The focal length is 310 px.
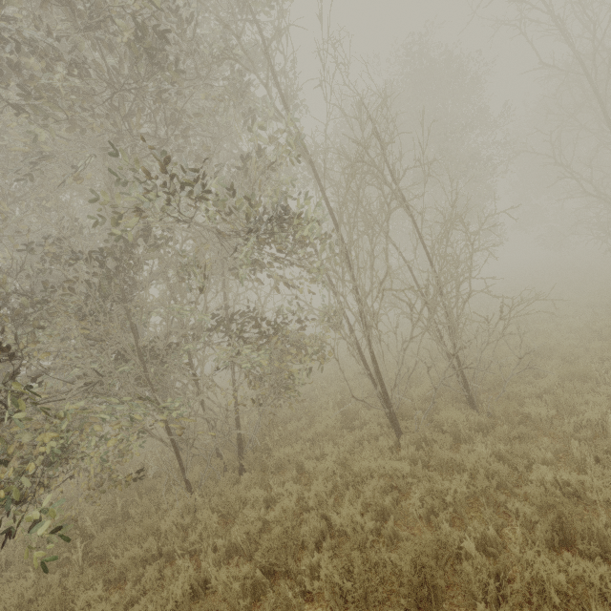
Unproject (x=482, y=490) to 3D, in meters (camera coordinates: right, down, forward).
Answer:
(2.67, 2.78, 4.60)

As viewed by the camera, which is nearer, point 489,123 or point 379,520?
point 379,520

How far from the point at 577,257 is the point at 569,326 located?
2379 cm

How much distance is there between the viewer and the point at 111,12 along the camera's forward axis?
432 cm

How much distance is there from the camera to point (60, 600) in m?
4.57

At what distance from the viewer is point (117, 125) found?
20.3ft

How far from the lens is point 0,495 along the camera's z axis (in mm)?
3900

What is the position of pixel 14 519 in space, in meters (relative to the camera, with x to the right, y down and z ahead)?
(-4.02, 2.97, 4.23)

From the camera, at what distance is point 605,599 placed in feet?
10.2

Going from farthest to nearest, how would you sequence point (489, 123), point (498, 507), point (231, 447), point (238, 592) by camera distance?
1. point (489, 123)
2. point (231, 447)
3. point (498, 507)
4. point (238, 592)

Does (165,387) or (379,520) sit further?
(165,387)

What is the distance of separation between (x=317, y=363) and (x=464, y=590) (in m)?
12.2

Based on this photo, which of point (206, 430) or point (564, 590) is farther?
point (206, 430)

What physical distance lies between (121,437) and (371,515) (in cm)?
497

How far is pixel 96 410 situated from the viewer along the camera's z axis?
531cm

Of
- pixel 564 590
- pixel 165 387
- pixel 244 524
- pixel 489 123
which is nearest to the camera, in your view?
pixel 564 590

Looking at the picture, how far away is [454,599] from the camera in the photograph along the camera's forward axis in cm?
338

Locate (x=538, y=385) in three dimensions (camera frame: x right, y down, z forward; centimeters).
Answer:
(578, 197, 756)

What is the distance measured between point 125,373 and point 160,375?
909 millimetres

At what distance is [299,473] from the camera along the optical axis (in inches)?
279

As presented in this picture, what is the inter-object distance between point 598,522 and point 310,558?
3708 mm

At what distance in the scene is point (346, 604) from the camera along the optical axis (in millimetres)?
3885
